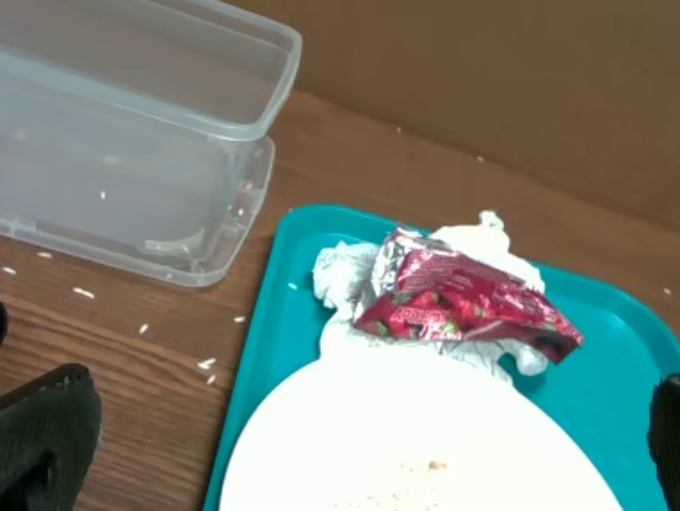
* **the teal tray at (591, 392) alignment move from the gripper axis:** Right 13.5 cm / down 20.1 cm
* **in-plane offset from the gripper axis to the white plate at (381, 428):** Right 0.2 cm / down 15.2 cm
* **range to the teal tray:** 36.3 cm
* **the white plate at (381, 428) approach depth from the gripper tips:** 12.9 cm
